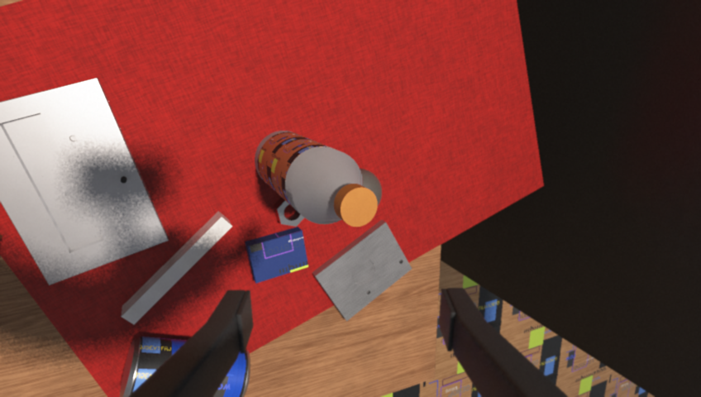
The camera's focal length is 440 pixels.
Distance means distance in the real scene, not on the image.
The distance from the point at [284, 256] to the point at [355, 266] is 10.2 centimetres.
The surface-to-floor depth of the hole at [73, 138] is 0.6 centimetres.
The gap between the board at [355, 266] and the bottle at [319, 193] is 11.0 centimetres.
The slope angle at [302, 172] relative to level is 64°.
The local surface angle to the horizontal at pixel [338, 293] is 0°.
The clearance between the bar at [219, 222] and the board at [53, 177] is 1.9 centimetres.
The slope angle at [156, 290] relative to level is 0°.
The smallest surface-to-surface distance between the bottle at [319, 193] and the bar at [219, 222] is 5.8 centimetres.
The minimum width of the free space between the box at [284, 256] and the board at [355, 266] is 2.0 centimetres.
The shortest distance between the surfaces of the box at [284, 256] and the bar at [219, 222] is 3.2 centimetres.
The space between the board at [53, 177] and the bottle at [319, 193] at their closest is 11.1 centimetres.
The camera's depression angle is 61°.
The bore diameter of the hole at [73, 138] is 0.6 centimetres.
